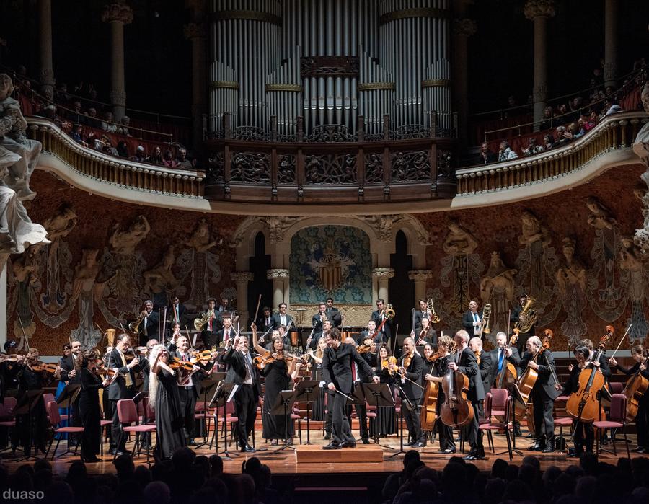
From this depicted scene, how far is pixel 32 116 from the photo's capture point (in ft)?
41.1

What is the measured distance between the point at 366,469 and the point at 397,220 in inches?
334

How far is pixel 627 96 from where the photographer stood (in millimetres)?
13445

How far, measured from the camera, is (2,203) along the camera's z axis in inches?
397

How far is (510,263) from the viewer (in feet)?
55.3

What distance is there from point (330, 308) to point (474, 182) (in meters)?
3.27

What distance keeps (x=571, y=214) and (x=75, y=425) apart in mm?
8713

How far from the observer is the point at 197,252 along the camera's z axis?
56.9 feet

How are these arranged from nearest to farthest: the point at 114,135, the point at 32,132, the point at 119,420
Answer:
the point at 119,420, the point at 32,132, the point at 114,135

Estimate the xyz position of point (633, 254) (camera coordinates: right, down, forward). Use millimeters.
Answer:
(4554, 32, 14211)

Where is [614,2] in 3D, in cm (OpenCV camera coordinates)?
(459, -394, 1523)

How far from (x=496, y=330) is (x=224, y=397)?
7243mm

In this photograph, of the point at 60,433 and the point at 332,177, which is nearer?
the point at 60,433

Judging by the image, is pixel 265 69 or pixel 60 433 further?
pixel 265 69

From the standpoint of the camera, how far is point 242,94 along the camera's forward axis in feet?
55.4

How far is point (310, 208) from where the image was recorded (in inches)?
667

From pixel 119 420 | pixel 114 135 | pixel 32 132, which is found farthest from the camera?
pixel 114 135

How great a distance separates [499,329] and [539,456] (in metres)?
6.11

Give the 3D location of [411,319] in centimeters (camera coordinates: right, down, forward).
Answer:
(156, 122, 1734)

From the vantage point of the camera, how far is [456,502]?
17.2 ft

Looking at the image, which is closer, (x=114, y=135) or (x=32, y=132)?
(x=32, y=132)

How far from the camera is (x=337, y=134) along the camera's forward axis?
16.8m

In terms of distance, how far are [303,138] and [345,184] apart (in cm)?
109
